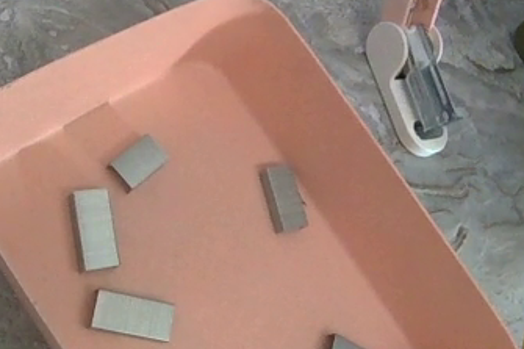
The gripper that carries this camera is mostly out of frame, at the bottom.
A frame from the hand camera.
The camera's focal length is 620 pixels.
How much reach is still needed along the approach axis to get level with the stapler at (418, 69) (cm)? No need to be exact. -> about 21 cm
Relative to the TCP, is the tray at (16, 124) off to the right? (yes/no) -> no
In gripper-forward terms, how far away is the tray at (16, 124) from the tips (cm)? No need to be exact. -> about 11 cm
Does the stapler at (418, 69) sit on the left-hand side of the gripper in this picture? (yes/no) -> no
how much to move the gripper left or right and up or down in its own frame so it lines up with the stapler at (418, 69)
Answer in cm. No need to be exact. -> right by 9 cm and down by 4 cm
